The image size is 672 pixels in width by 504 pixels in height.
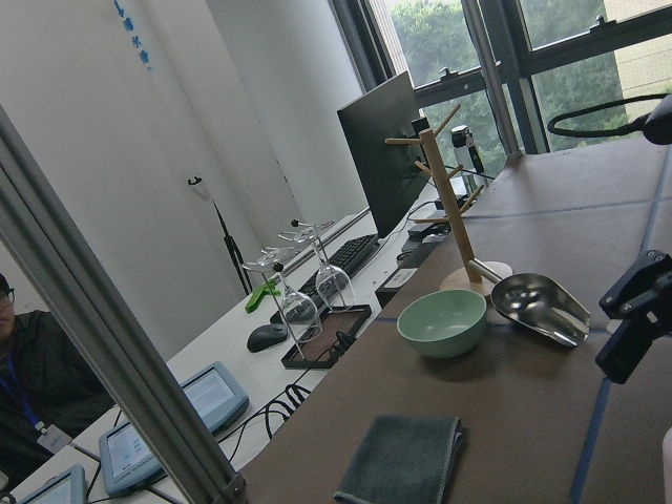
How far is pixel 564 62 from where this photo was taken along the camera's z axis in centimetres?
251.4

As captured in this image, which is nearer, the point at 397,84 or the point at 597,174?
the point at 597,174

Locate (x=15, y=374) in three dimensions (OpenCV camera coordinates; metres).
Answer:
(-0.899, 0.334, 1.360)

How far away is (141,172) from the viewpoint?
8.625ft

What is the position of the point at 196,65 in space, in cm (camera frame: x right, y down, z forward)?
(-68.3, -92.6, 238.9)

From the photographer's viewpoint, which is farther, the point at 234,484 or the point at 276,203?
the point at 276,203

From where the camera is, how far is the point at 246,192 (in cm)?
267.8

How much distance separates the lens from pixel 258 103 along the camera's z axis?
2414mm

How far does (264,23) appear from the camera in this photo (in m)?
2.481

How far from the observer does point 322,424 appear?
2.246 ft

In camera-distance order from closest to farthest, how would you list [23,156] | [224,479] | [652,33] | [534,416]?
[23,156] → [534,416] → [224,479] → [652,33]

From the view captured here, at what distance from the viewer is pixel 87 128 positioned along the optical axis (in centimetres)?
243.1

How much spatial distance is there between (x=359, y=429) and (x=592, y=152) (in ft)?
3.231

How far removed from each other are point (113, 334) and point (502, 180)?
42.60 inches

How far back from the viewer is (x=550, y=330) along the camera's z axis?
66.1 cm

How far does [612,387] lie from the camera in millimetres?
552

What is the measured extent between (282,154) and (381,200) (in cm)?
146.8

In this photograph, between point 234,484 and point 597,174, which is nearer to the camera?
point 234,484

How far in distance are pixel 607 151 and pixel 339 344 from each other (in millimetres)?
823

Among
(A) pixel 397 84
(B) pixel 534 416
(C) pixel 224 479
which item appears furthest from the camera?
(A) pixel 397 84

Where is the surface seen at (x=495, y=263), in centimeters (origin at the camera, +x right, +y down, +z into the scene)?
(29.6, 1.5, 91.4)

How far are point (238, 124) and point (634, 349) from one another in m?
2.314

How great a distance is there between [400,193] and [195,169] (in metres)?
1.847
